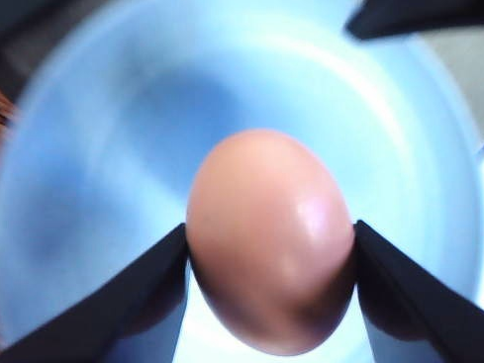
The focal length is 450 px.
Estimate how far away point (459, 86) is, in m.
0.343
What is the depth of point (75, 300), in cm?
19.0
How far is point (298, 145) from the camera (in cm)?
12.7
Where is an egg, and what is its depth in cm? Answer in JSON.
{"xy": [271, 231], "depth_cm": 10.8}
